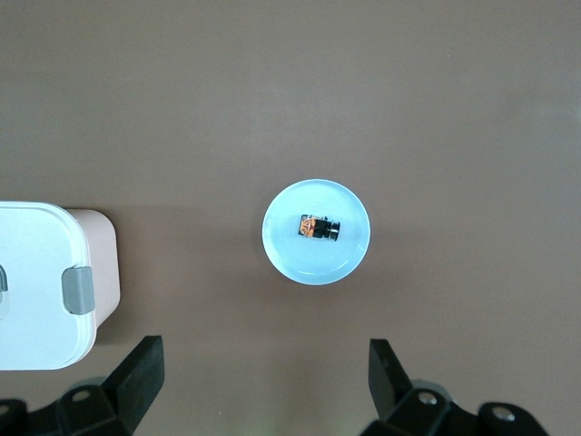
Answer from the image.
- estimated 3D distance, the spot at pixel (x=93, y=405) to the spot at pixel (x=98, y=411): 4 millimetres
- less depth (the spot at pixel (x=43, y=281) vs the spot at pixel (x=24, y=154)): the spot at pixel (x=43, y=281)
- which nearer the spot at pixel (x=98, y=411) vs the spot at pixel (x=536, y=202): the spot at pixel (x=98, y=411)
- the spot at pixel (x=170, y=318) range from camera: 646 millimetres
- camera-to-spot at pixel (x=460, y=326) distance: 643 millimetres
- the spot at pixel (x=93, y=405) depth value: 103 millimetres
